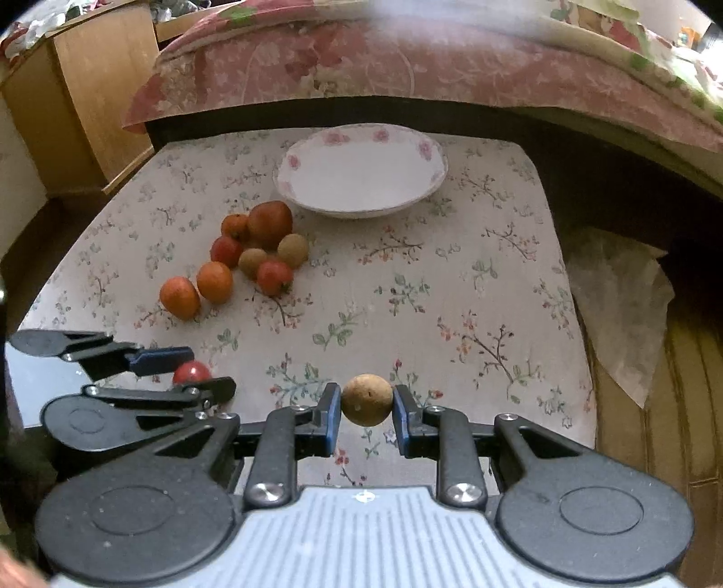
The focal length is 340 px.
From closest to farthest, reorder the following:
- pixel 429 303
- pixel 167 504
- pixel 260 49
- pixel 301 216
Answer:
pixel 167 504, pixel 429 303, pixel 301 216, pixel 260 49

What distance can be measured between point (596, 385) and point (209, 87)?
2.663 ft

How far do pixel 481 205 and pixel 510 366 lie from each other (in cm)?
18.1

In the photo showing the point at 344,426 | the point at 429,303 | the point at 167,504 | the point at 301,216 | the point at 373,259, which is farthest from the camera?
the point at 301,216

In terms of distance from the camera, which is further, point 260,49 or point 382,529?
point 260,49

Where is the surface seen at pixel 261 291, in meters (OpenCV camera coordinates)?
(-0.088, -0.019, 0.276)

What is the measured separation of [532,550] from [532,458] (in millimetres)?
29

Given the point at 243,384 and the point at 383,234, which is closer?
the point at 243,384

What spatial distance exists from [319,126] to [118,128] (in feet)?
2.313

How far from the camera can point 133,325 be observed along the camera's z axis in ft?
0.853

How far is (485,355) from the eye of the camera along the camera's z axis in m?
0.231

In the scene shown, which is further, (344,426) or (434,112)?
(434,112)

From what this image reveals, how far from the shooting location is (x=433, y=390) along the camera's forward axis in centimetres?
22.0

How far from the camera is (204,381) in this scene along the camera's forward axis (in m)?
0.195

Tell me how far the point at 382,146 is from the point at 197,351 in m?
0.308

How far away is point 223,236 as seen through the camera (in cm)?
28.4

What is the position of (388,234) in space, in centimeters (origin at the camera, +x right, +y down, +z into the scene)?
(2.1, -7.4, 30.5)

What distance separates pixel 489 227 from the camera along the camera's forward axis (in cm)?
30.3

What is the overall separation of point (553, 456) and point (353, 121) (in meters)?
0.468

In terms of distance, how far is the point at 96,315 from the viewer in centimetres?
26.7

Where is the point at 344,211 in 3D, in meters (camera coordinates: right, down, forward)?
(-0.018, -0.087, 0.276)

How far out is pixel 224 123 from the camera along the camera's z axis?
443 millimetres

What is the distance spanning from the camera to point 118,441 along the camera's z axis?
103 mm
